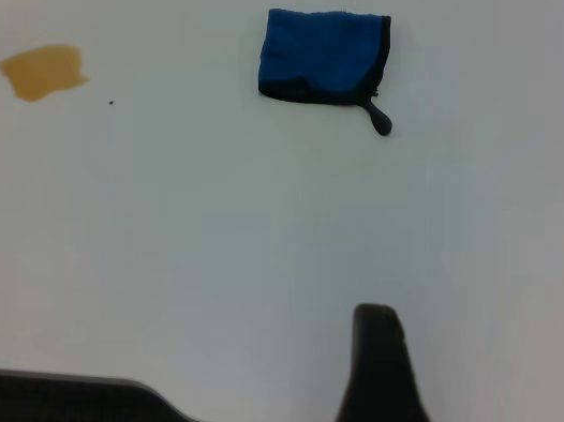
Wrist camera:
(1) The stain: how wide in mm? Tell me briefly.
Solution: About 68 millimetres.
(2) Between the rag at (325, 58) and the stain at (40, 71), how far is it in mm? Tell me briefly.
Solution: My estimate is 267 millimetres.
